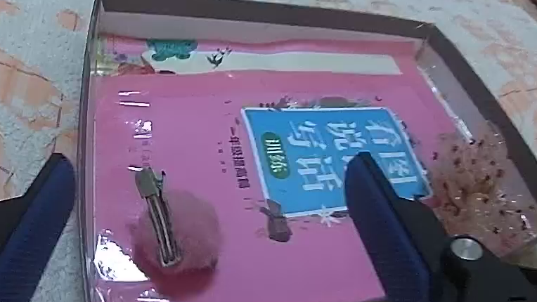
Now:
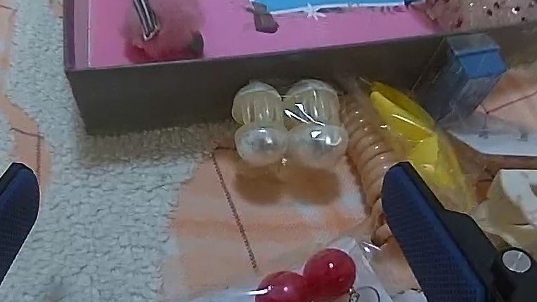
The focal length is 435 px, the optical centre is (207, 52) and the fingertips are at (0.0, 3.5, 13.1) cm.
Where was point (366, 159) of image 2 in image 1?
out of view
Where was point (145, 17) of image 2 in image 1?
[164, 240]
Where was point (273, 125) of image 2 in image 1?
out of view
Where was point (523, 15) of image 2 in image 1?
[524, 221]
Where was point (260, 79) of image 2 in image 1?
out of view
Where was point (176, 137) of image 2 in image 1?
out of view
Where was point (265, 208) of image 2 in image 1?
out of view
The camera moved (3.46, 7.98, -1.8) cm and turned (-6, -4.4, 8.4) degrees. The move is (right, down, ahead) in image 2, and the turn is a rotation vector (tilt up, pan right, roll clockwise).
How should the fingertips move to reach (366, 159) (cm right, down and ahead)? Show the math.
Match in image 1: out of view, so can't triangulate
Depth by eye ≈ 16.0 cm
Right of the camera ≈ 6.3 cm
Down from the camera ≈ 4.2 cm
Offset = (right, down, depth) - fingertips = (6.3, 4.2, 16.0) - (0.0, 3.5, 13.1) = (6.3, 0.7, 2.9) cm
Between the fingers? no
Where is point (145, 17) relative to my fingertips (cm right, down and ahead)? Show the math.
Match in image 1: (164, 240)
Lens distortion: too large to triangulate
Depth by eye ≈ 19.9 cm
Right of the camera = (x - centre x) × depth / focal length = (145 - 207) × 19.9 / 435 = -2.8 cm
Down from the camera = (y - centre y) × depth / focal length = (17 - 52) × 19.9 / 435 = -1.6 cm
Offset = (right, down, depth) - fingertips = (-2.8, -1.6, 19.9) - (0.0, 3.5, 13.1) = (-2.8, -5.1, 6.8) cm
Between the fingers? no
